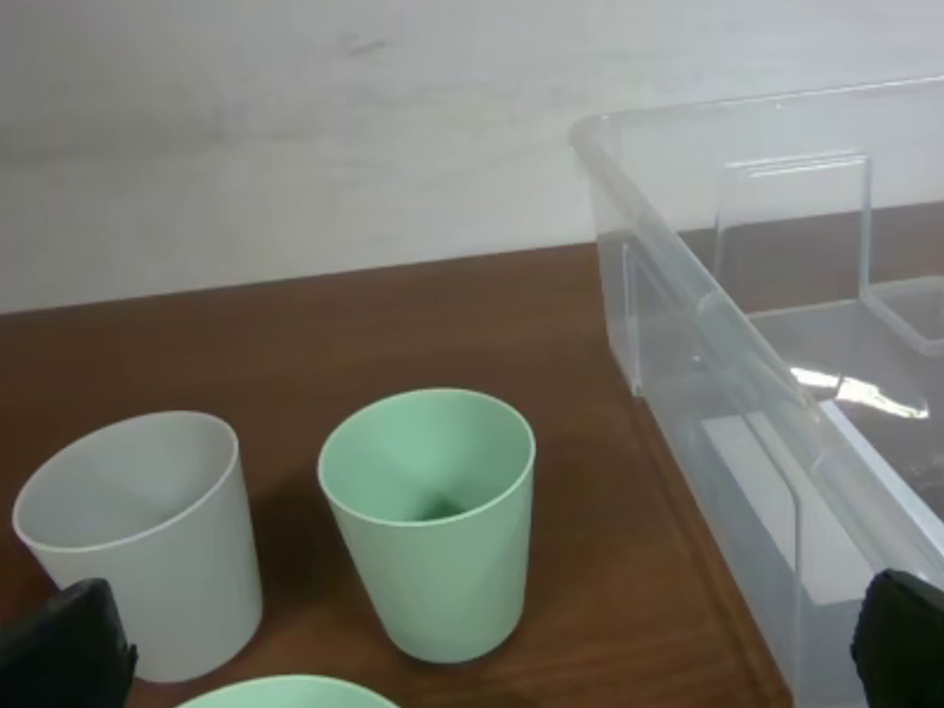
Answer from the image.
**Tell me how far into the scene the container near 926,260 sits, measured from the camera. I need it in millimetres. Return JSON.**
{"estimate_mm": 458}

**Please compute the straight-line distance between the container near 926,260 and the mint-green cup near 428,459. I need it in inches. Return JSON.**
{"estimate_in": 13.2}

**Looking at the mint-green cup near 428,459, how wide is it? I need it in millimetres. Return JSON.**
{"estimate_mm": 65}

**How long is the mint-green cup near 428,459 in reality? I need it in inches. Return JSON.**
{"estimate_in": 4.0}

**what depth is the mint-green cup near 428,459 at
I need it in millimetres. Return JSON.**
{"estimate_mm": 315}

